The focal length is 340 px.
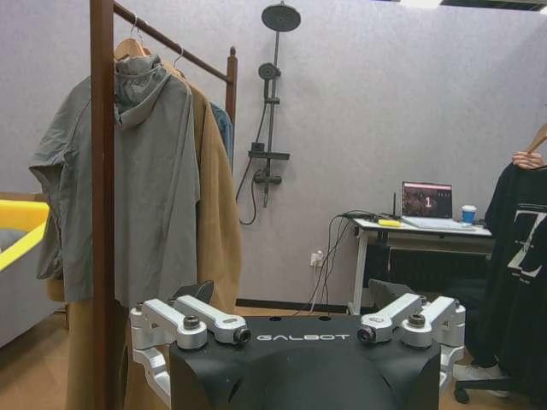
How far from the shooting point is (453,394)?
1.62m

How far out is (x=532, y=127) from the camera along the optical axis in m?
2.29

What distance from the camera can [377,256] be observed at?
6.709 feet

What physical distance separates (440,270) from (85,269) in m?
1.81

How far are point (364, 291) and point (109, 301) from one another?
178.5cm

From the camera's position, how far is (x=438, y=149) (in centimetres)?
232.6

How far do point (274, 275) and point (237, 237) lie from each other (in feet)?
5.07

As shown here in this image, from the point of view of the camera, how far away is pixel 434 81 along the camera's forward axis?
2271 millimetres

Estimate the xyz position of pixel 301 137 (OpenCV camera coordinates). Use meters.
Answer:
(0.180, -0.496, 2.321)

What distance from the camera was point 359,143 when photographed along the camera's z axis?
232.4 cm

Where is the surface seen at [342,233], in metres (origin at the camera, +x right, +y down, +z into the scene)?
(0.474, 0.168, 2.378)

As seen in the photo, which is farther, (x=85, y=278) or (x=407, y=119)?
(x=407, y=119)

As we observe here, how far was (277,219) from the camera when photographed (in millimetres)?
2389

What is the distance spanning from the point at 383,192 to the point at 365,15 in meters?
1.19

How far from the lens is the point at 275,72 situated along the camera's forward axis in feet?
6.83

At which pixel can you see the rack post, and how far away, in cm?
[102,206], 82.2 cm

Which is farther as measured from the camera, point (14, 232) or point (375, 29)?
point (375, 29)

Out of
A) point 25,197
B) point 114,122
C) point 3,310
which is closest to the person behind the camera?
point 114,122
